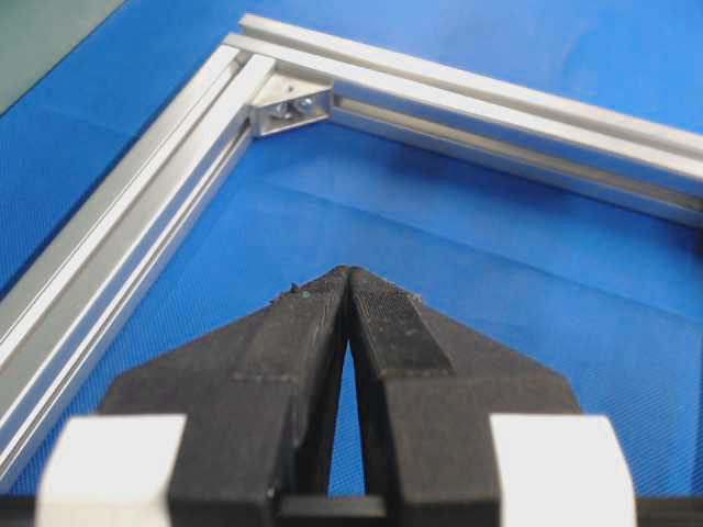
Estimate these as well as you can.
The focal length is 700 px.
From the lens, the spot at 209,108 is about 13.1 inches away.
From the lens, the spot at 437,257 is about 11.6 inches away.
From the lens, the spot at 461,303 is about 11.0 inches away.
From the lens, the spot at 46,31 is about 15.1 inches away.
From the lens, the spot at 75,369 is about 9.8 inches away.
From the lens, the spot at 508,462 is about 2.6 inches away.
